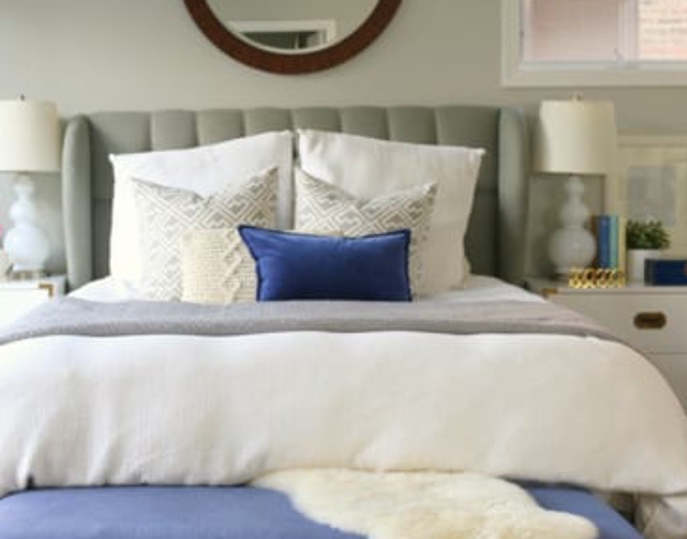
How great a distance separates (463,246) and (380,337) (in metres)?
1.70

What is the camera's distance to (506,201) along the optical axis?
14.3 ft

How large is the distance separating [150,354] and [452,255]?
1.70 meters

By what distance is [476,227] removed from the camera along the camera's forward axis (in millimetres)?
4421

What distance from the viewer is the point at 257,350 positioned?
8.19 feet

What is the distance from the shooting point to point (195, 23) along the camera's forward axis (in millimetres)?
4466

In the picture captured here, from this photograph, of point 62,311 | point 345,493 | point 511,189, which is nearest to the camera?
point 345,493

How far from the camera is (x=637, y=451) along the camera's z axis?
2.41 metres

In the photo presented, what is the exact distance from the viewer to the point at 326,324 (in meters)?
2.71

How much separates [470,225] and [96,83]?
4.95 ft

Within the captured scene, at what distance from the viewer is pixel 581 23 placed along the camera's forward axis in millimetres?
4606

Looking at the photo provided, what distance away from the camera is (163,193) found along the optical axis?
3763 mm

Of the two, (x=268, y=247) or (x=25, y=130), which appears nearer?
(x=268, y=247)

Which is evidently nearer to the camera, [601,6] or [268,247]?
[268,247]

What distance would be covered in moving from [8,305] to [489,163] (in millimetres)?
1818

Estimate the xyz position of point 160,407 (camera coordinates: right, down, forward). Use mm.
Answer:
(-373, 279, 2382)

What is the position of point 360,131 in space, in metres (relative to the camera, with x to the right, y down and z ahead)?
(0.06, -0.51, 4.40)

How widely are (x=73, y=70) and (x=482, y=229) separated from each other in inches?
65.0

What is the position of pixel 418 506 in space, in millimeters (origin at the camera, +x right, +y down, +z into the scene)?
(134, 426, 2119)

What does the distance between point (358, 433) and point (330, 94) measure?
235 centimetres

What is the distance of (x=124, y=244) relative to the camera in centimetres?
398

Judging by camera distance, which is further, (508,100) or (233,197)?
(508,100)

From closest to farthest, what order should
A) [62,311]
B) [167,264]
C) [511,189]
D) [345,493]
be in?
[345,493], [62,311], [167,264], [511,189]
